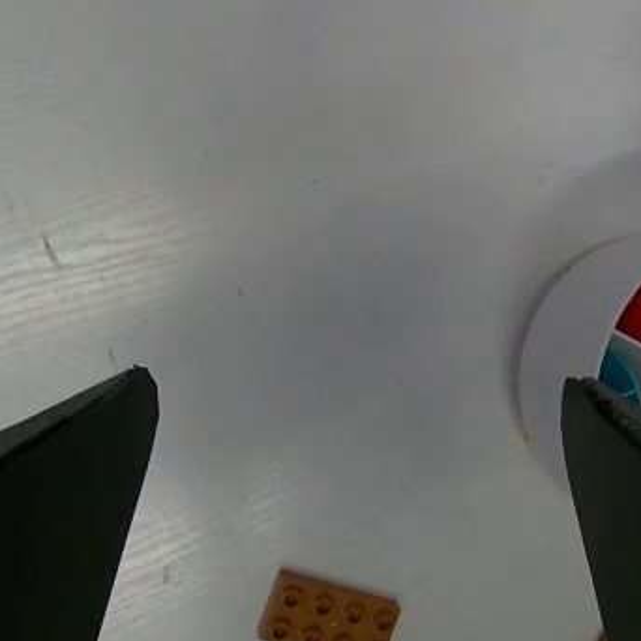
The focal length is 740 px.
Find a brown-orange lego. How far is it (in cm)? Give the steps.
Location: (315, 615)
Edge pixels: (268, 603), (391, 637)
Size in pixels = √((391 − 268)² + (637 − 603)²) = 128 px
True size ≈ 6.4 cm
Depth = focal length × true size ÷ size in pixels = 740 × 6.4 ÷ 128 = 37.0 cm
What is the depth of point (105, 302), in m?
0.329
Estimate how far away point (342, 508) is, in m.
0.361
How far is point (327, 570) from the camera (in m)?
0.361
